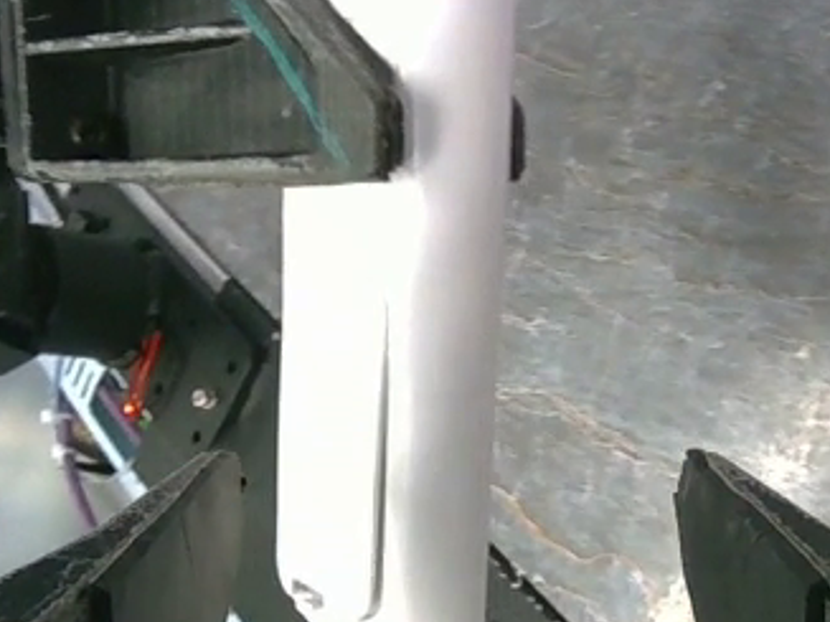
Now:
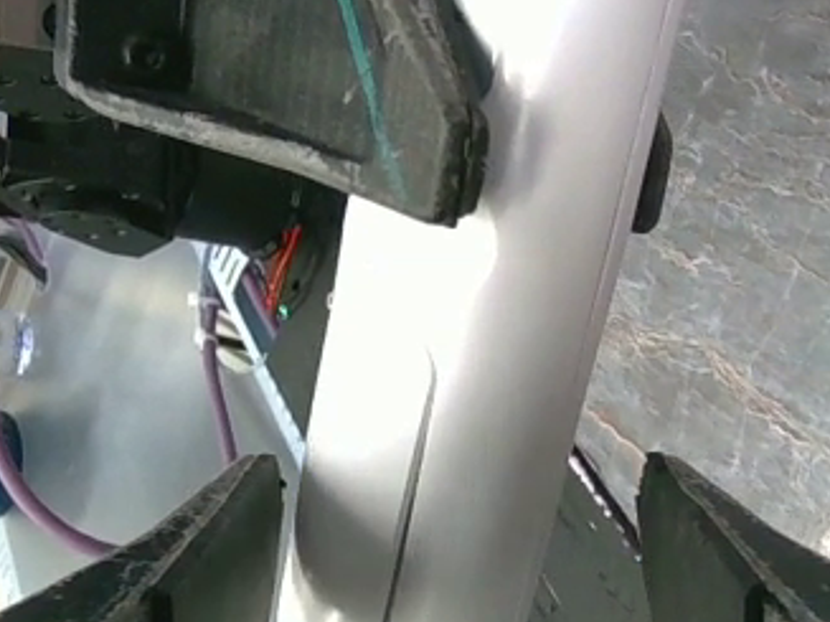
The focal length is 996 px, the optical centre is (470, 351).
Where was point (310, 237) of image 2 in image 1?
[170, 342]
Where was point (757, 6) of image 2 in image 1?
[559, 109]
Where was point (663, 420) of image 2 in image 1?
[522, 461]
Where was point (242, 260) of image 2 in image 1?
[97, 372]
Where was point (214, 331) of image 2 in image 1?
[71, 448]
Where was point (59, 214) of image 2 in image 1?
out of view
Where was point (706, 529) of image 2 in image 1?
on the gripper
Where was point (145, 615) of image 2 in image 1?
on the gripper
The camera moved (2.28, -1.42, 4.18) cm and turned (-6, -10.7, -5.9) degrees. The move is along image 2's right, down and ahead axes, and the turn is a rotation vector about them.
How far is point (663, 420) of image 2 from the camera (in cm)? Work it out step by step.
Match in image 1: (522, 461)
Lens distortion: small
Without the rotation = (522, 461) rotated by (6, 10.7, 5.9) degrees = (705, 372)
Parallax in y = 372 - 420 = -48 px
Pixels from centre = 372 - 351 = 21 px
Depth = (focal length * move down - pixels from centre * move ahead) / parallax = (996 * (-1.42) - 21 * 4.18) / (-48) = (-1414.32 - 87.78) / (-48) = -1502.1 / (-48) = 31.3 cm
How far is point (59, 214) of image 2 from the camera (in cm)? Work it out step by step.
Match in image 1: out of view, so can't triangulate
Depth by eye ~ 38.7 cm
